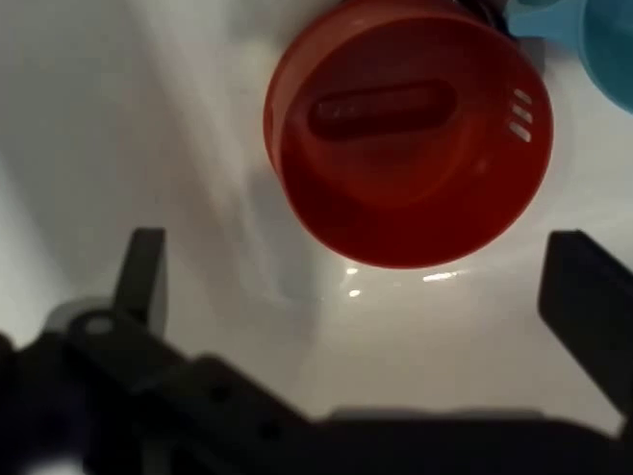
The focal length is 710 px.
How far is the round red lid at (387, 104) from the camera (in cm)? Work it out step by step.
Real size ~ 13.0 cm
Opposite edges: (323, 15), (488, 243)
Size in the image = sqrt((488 - 323)**2 + (243 - 15)**2) = 281 px
Distance = focal length * real size / size in the image = 710 * 13.0 / 281 = 32.8 cm
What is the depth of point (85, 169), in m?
0.267
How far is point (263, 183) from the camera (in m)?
0.386
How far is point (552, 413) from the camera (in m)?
0.330
